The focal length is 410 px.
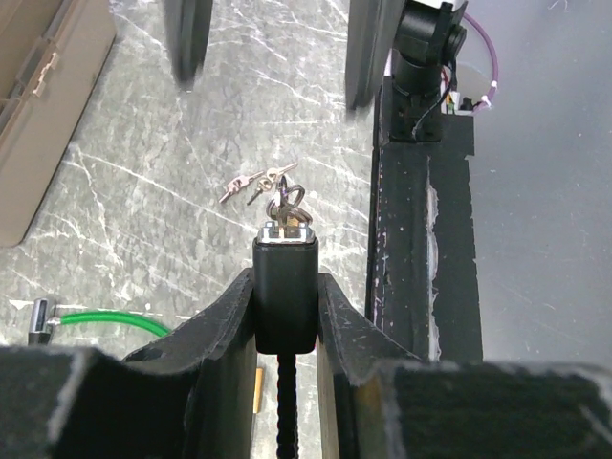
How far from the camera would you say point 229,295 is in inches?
4.49

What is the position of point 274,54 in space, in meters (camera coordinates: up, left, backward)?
(0.274, 0.048, -0.645)

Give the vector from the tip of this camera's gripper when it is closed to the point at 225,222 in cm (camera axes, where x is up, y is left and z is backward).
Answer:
(2.8, 9.8, -37.9)

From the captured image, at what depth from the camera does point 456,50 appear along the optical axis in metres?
0.484

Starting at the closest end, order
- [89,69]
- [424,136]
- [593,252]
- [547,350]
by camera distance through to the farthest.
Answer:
[547,350], [593,252], [424,136], [89,69]

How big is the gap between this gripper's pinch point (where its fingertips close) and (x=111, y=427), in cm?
10.7

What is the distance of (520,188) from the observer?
51.9 cm

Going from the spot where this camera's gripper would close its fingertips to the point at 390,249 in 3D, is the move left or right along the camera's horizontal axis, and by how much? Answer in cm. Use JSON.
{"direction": "right", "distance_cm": 10.7}

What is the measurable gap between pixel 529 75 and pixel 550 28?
0.106m

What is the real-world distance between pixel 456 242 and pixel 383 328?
0.138 metres

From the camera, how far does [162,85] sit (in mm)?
633

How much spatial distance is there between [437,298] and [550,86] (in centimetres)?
36.6

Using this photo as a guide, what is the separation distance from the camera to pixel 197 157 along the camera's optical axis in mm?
574

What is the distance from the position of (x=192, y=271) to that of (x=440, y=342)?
0.299m

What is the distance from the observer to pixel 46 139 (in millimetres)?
543

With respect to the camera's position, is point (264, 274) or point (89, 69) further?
point (89, 69)

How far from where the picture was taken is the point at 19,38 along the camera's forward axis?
501mm

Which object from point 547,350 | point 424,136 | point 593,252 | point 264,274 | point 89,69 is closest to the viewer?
point 264,274

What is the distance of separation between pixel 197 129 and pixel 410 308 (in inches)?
15.03

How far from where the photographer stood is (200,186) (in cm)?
55.3

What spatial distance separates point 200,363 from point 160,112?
0.612 m

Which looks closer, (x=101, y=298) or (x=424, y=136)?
(x=101, y=298)

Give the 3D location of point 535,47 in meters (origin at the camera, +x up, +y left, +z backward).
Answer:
(0.275, -0.347, -0.616)

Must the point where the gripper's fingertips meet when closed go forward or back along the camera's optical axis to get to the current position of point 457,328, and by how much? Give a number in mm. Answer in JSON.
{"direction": "forward", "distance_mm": 302}

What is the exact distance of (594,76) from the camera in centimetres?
58.6

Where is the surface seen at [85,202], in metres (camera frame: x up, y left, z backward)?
(0.037, 0.297, -0.555)

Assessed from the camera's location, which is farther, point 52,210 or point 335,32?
point 335,32
